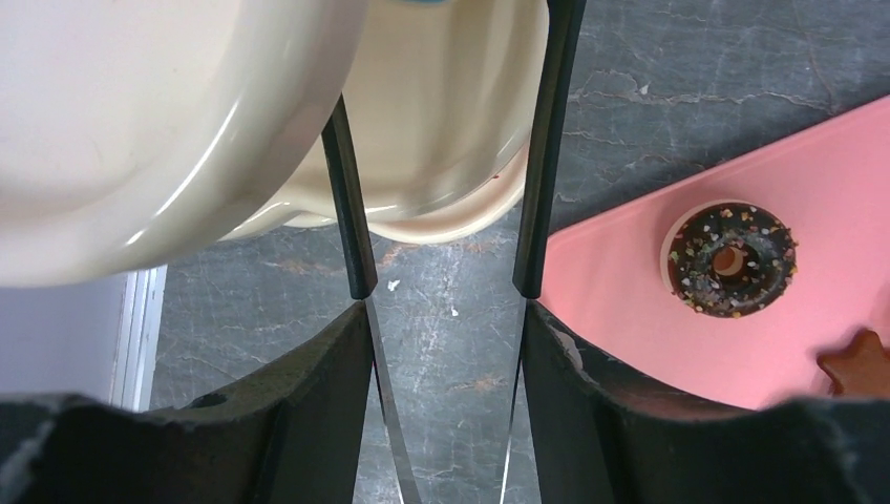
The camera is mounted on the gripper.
- To slide the small brown pastry near (857, 364) to the nearest side edge of the photo, which way should it move, left or right?
- Right.
- If the small brown pastry near (857, 364) is the target, which direction of camera turn would worsen the aim, left or right?
- Left.
